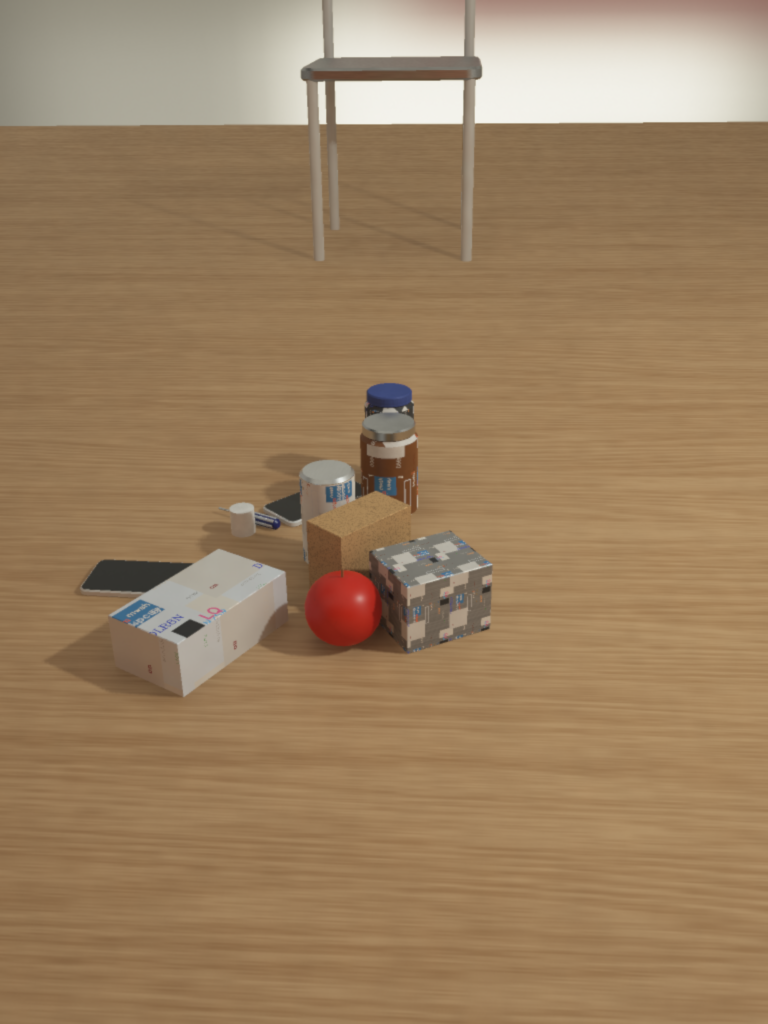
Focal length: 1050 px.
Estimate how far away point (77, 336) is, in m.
2.151
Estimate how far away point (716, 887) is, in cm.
82.6
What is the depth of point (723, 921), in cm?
79.6
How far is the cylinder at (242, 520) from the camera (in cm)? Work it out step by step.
Physical span ≈ 4.3 cm
Endpoints: (241, 503), (244, 536)
Apparent span = √((244 − 241)² + (536 − 503)²) = 33 px
Distance = focal length × physical span ÷ apparent span = 1050 × 4.3 ÷ 33 = 136.8 cm
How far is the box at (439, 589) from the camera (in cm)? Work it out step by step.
Physical span ≈ 12.1 cm
Endpoints: (382, 604), (491, 576)
Apparent span = √((491 − 382)² + (604 − 576)²) = 113 px
Distance = focal length × physical span ÷ apparent span = 1050 × 12.1 ÷ 113 = 112.4 cm
